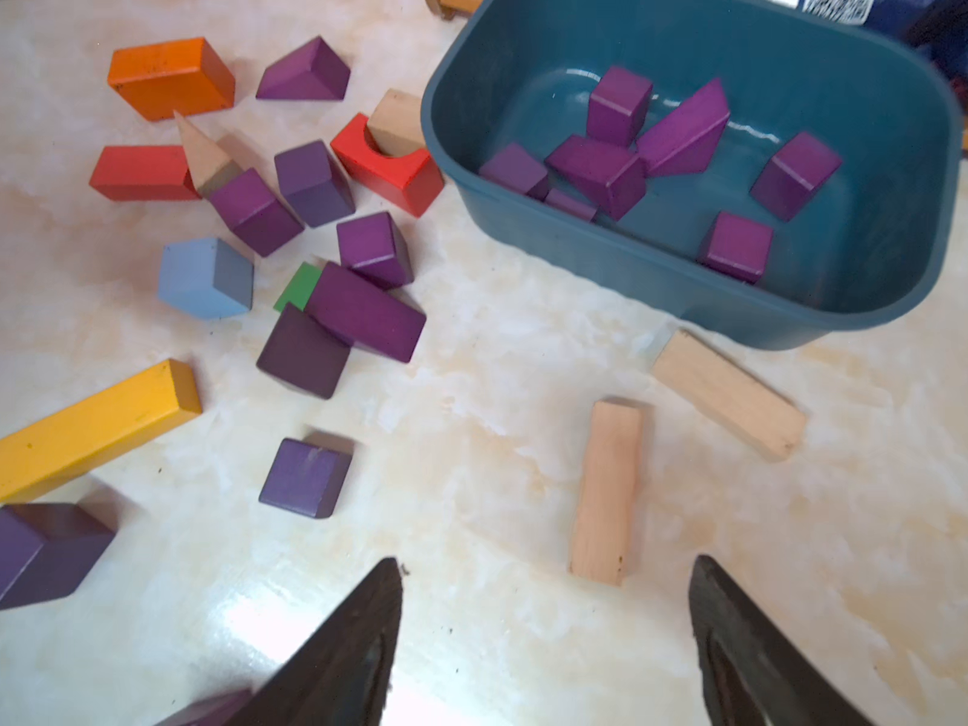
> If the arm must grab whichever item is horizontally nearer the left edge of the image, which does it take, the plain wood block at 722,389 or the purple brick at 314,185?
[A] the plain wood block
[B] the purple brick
B
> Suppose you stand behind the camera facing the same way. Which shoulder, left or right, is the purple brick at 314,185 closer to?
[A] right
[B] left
B
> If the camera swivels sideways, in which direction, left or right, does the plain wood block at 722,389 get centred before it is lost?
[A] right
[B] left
A
